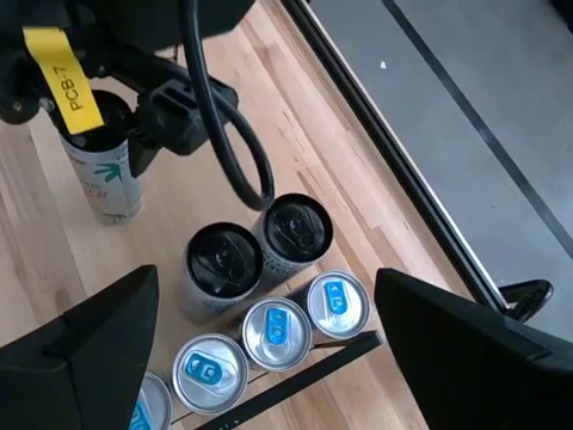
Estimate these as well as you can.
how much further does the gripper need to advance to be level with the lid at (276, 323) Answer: 5.5 inches
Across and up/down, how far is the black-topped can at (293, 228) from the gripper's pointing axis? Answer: right: 1.1 inches, down: 2.2 inches
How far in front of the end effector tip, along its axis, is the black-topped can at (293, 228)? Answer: 6.7 inches
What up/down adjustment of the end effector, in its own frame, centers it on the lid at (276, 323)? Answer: down: 4.6 inches
